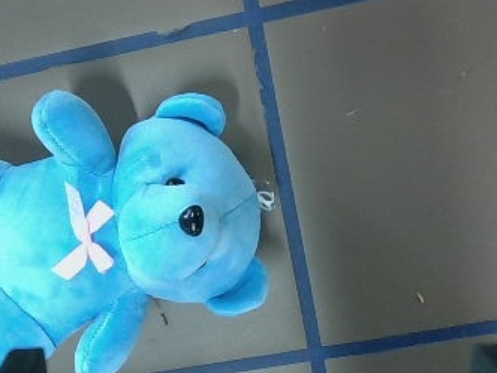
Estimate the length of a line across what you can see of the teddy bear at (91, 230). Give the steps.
Real size: about 15.3 cm
Opposite edges: (33, 108), (139, 331)
Apparent size = sqrt((139 - 33)^2 + (331 - 108)^2) = 247 px
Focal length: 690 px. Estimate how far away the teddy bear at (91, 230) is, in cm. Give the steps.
Depth = focal length * real size / apparent size = 690 * 15.3 / 247 = 42.7 cm
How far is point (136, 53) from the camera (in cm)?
45.6
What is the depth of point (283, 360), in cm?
47.9
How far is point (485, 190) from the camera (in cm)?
44.8
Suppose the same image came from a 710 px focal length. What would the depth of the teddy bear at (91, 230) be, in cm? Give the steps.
Depth = focal length * real size / apparent size = 710 * 15.3 / 247 = 44.0 cm
